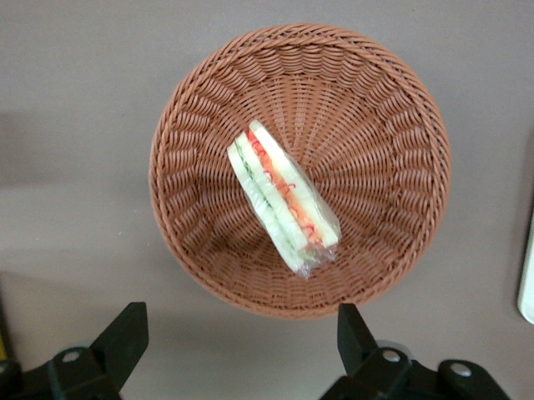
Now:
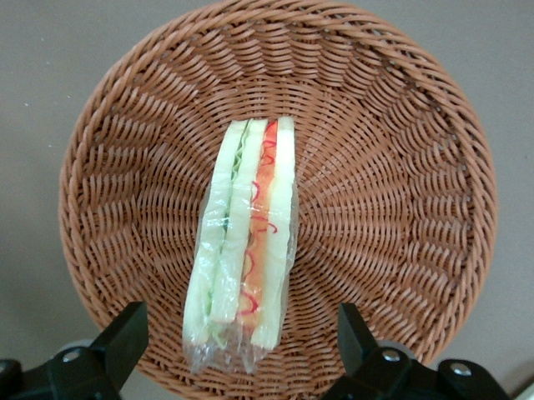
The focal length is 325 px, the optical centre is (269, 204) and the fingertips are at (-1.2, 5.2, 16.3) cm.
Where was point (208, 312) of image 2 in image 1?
[292, 248]
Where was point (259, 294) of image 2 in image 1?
[309, 221]
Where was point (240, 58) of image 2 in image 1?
[229, 85]
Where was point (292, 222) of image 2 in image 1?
[301, 176]
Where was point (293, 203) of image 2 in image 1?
[295, 166]
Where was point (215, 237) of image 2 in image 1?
[268, 213]
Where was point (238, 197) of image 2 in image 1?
[263, 185]
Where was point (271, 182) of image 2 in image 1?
[272, 163]
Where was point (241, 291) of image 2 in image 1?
[301, 227]
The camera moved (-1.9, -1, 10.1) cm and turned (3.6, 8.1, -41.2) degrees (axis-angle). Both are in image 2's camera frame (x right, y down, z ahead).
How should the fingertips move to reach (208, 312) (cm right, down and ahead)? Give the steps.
Same point in image 1: (292, 248)
Lens distortion: small
Corrected for the turn = (292, 248) rotated by (-3.6, -8.1, 41.2) degrees = (207, 256)
Parallax in y = 256 − 312 = -56 px
Pixels from centre = 256 − 204 = 52 px
Depth = (focal length × move down − pixels from centre × move ahead) ÷ parallax = (325 × (-1) − 52 × 10.1) ÷ (-56) = (-325 − 525.2) ÷ (-56) = -850.2 ÷ (-56) = 15.2 cm
Right of the camera = (x − centre x) × depth ÷ focal length = (208 − 269) × 15.2 ÷ 325 = -2.9 cm
Down from the camera = (y − centre y) × depth ÷ focal length = (312 − 204) × 15.2 ÷ 325 = 5.1 cm
From the fingertips = (right, down, depth) − fingertips = (-2.9, 5.1, 15.2) − (-1.2, 5.2, 16.3) = (-1.7, -0.1, -1.1) cm
Between the fingers? yes
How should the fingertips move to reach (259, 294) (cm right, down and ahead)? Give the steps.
Same point in image 1: (309, 221)
Lens distortion: small
Corrected for the turn = (309, 221) rotated by (-3.6, -8.1, 41.2) degrees = (239, 246)
Parallax in y = 246 − 294 = -48 px
Pixels from centre = 246 − 204 = 42 px
Depth = (focal length × move down − pixels from centre × move ahead) ÷ parallax = (325 × (-1) − 42 × 10.1) ÷ (-48) = (-325 − 424.2) ÷ (-48) = -749.2 ÷ (-48) = 15.6 cm
Right of the camera = (x − centre x) × depth ÷ focal length = (259 − 269) × 15.6 ÷ 325 = -0.5 cm
Down from the camera = (y − centre y) × depth ÷ focal length = (294 − 204) × 15.6 ÷ 325 = 4.3 cm
From the fingertips = (right, down, depth) − fingertips = (-0.5, 4.3, 15.6) − (-1.2, 5.2, 16.3) = (0.7, -0.9, -0.7) cm
Between the fingers? yes
